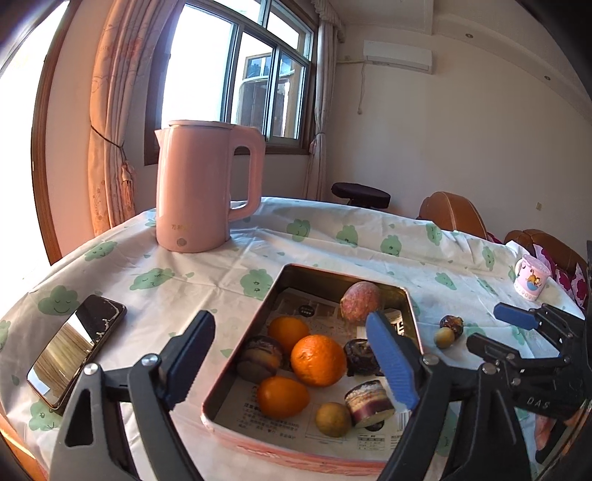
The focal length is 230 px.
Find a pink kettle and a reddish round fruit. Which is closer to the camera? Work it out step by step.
Pink kettle: pixel (200, 185), depth ~ 32.0 cm
Reddish round fruit: pixel (361, 302), depth ~ 22.0 cm
Depths: 22.0 < 32.0
Answer: reddish round fruit
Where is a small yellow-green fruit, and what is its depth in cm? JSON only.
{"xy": [333, 418], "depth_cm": 12.3}
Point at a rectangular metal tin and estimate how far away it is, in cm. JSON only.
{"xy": [333, 276], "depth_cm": 25.9}
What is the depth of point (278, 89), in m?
1.65
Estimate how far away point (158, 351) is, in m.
0.17
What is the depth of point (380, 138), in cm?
212.5
